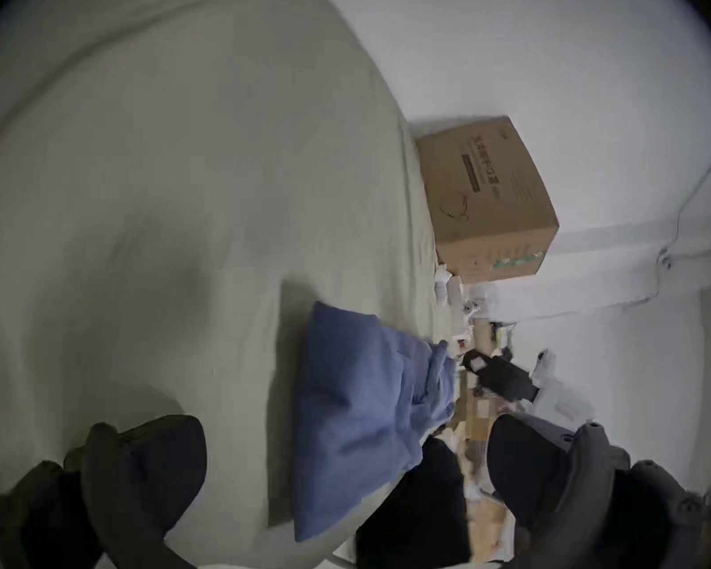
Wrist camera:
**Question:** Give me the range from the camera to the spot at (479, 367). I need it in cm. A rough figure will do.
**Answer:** Approximately 34 cm

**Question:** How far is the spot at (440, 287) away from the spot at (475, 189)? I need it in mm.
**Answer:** Approximately 475 mm

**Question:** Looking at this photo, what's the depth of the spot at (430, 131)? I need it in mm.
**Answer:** Approximately 1062 mm

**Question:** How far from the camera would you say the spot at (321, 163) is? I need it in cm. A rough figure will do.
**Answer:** Approximately 22 cm

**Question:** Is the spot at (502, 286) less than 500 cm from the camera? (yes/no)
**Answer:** Yes

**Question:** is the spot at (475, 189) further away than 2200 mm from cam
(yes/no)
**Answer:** No

